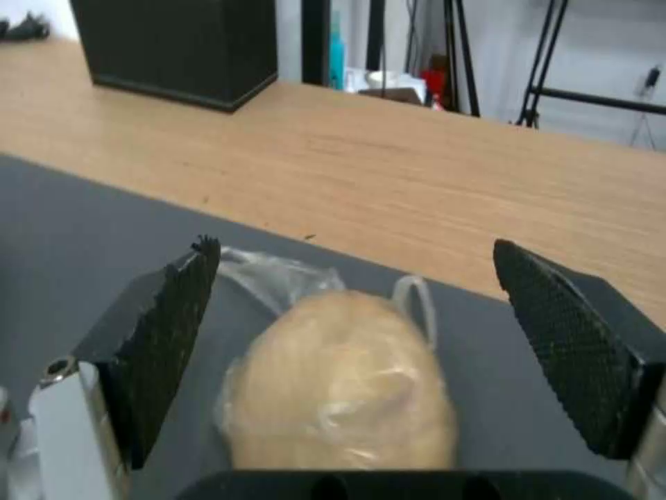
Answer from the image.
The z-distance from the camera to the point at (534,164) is 307 mm.
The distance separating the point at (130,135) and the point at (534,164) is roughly 377 mm.
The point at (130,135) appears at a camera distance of 320 mm.
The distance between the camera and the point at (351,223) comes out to 236 mm.
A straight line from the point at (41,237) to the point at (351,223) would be 198 mm long.
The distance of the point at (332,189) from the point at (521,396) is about 165 mm.
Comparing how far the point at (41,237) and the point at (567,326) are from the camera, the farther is the point at (41,237).
